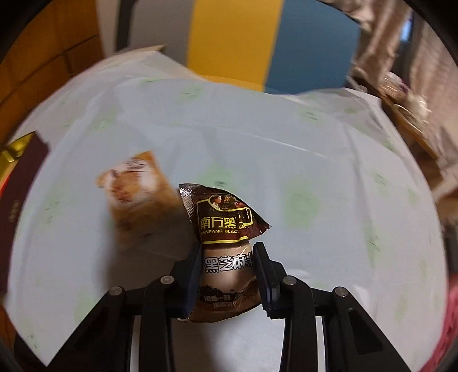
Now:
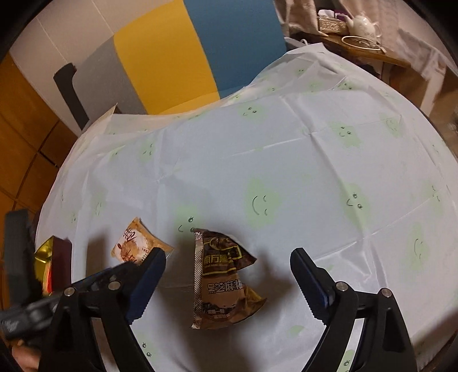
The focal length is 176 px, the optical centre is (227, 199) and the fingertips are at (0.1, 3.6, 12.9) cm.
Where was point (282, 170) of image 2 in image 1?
[327, 182]
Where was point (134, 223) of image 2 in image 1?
[146, 155]
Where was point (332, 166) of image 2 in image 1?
[366, 202]
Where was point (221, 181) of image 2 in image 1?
[267, 161]
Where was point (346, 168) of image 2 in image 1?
[376, 211]
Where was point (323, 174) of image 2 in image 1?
[358, 205]
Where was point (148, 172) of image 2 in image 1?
[183, 113]
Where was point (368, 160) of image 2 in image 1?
[391, 214]
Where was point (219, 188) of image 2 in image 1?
[263, 167]
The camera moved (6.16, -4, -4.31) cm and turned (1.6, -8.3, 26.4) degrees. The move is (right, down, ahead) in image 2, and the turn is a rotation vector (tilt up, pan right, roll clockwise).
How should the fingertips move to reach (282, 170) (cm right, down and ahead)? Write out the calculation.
In image 1: (327, 182)
Lens distortion: too large to triangulate
Estimated depth: about 22.7 cm
Right of the camera: about 7.5 cm
Down from the camera: about -3.9 cm
Offset = (right, down, depth) - fingertips = (7.5, -3.9, 22.7) - (0.1, 3.6, 12.9) = (7.4, -7.5, 9.8) cm
Between the fingers? no
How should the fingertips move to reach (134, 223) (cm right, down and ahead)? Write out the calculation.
In image 1: (146, 155)
Lens distortion: too large to triangulate
Estimated depth: about 22.9 cm
Right of the camera: about -13.5 cm
Down from the camera: about 3.5 cm
Offset = (right, down, depth) - fingertips = (-13.5, 3.5, 22.9) - (0.1, 3.6, 12.9) = (-13.6, -0.1, 10.0) cm
Between the fingers? no
